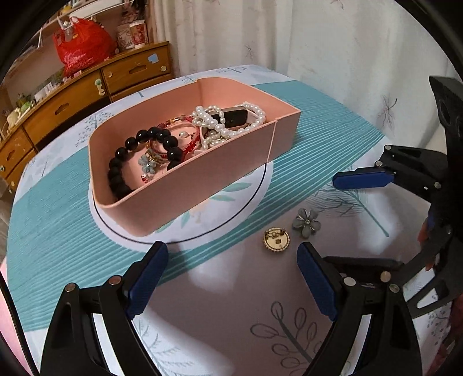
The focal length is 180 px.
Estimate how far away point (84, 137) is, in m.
0.21
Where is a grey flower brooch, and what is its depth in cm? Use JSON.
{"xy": [307, 222], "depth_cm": 12.9}
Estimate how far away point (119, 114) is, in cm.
15.1
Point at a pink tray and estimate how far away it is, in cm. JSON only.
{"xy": [220, 176], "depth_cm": 13.5}
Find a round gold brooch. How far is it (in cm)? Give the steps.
Position in the image: (276, 239)
Opposite edges: (274, 252), (278, 227)
Span in pixels = sqrt((278 - 274)^2 + (252 - 227)^2) = 25 px
True span ≈ 1.8 cm
Depth = focal length * true span / span in pixels = 180 * 1.8 / 25 = 13.0 cm
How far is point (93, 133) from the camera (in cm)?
13.2
